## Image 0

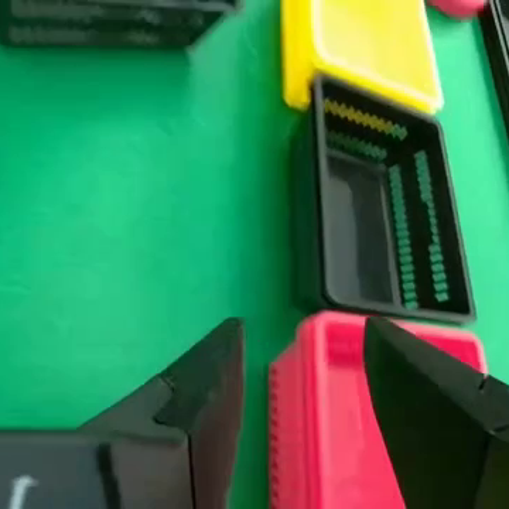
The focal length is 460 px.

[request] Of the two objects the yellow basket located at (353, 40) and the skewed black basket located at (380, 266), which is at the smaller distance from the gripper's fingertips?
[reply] skewed black basket
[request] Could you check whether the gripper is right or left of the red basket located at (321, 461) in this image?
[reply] left
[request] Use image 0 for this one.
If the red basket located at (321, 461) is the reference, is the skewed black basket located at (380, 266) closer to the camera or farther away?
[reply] farther
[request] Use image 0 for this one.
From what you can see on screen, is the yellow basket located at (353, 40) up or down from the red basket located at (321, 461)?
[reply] up
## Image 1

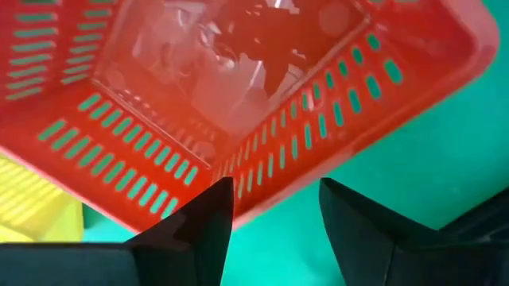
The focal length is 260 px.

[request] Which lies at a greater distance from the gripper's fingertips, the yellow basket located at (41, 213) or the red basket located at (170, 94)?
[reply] yellow basket
